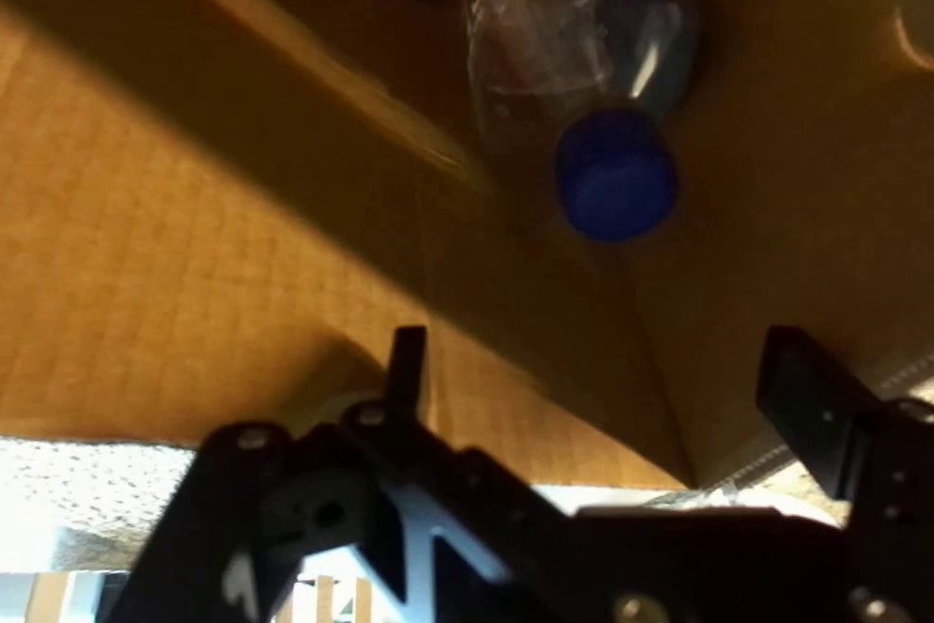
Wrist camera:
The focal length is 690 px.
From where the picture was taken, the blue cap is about 18cm away.
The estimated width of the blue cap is 3cm.
